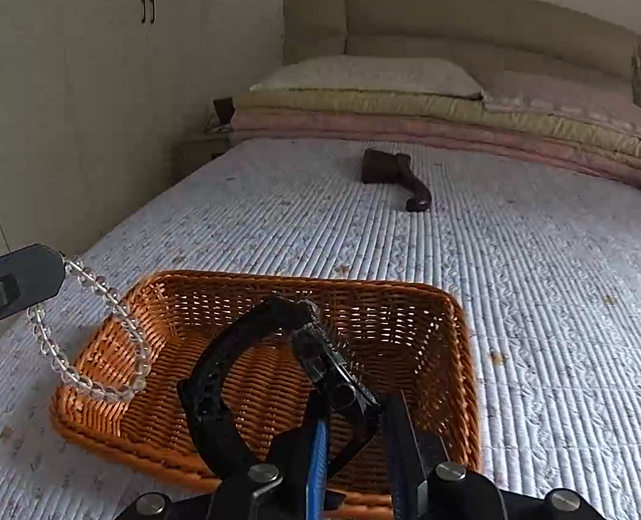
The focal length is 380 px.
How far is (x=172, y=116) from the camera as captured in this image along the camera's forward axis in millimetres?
1624

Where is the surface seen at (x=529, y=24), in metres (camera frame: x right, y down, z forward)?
(0.821, -1.019, 1.163)

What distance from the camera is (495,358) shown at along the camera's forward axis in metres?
0.305

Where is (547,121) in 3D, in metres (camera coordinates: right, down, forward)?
(0.629, -0.418, 0.884)

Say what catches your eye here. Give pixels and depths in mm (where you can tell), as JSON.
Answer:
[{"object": "quilted bed", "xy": [602, 326], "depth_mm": 329}, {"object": "wicker basket", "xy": [407, 326], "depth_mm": 296}, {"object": "black watch", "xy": [260, 362], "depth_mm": 304}, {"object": "clear bead bracelet", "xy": [113, 338]}]

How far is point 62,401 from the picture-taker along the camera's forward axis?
0.670 feet

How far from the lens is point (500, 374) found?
0.288 meters

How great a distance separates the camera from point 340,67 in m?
1.092

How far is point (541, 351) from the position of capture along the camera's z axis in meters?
0.307

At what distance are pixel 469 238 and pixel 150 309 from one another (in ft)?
1.363

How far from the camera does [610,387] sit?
10.10 inches

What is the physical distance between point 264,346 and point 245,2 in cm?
188.1

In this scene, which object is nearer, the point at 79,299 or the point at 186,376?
the point at 186,376

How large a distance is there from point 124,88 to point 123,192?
0.437m

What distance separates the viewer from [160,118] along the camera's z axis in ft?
5.038

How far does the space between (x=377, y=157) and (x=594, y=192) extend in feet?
1.796

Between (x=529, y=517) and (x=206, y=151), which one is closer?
(x=529, y=517)

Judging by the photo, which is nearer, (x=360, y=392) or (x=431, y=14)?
(x=360, y=392)
